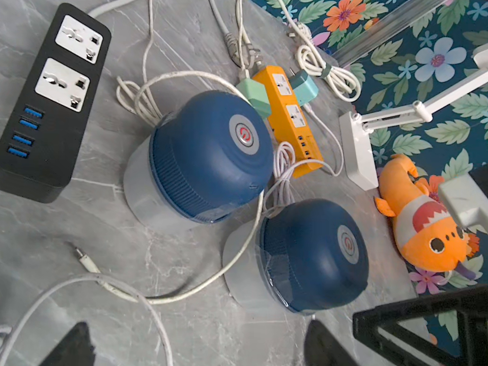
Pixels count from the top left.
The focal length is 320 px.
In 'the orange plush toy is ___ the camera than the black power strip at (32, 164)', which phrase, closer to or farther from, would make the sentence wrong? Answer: closer to
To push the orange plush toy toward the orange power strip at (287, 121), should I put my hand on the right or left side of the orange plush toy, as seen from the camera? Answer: right
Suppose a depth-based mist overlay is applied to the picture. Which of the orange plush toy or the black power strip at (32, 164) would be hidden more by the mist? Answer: the orange plush toy
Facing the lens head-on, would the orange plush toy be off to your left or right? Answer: left
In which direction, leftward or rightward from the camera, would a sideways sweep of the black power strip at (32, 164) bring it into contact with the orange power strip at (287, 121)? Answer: rightward
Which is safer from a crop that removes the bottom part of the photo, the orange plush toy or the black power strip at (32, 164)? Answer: the black power strip
